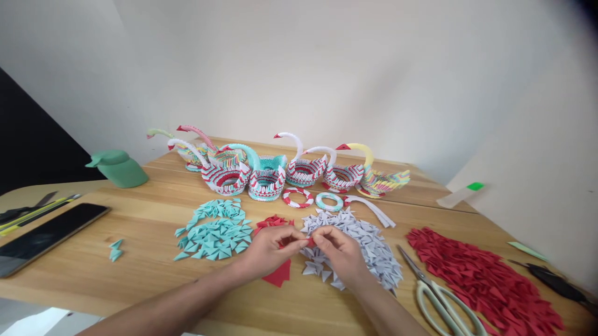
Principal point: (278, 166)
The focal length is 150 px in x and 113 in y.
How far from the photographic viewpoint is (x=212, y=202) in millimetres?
405

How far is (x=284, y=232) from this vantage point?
0.238m

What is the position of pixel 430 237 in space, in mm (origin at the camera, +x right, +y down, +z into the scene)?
(393, 243, 380)

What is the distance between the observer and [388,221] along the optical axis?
407 millimetres

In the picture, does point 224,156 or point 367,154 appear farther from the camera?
point 224,156

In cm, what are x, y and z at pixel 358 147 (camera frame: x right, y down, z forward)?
(24.5, -8.2, 45.1)

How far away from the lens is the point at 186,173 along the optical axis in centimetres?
52.3

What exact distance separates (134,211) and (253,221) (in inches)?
12.05

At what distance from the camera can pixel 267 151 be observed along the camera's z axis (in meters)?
0.755

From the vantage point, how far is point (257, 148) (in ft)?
2.460

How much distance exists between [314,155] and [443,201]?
1.702 ft

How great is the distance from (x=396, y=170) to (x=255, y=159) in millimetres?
719

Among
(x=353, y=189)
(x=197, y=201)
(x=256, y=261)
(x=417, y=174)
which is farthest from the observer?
(x=417, y=174)

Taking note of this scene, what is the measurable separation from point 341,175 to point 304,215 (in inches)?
9.76

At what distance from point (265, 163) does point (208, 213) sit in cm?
28.8

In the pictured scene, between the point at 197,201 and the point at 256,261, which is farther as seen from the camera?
the point at 197,201

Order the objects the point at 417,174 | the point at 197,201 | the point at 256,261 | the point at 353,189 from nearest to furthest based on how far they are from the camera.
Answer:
the point at 256,261
the point at 197,201
the point at 353,189
the point at 417,174

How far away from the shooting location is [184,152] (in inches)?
19.98

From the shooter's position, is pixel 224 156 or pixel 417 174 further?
pixel 417 174

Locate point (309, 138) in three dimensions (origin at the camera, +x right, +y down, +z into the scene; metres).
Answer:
(0.142, -0.177, 0.687)

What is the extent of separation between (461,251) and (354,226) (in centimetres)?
24.6

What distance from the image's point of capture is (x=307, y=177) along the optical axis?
46.5 centimetres

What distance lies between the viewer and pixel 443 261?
318 mm
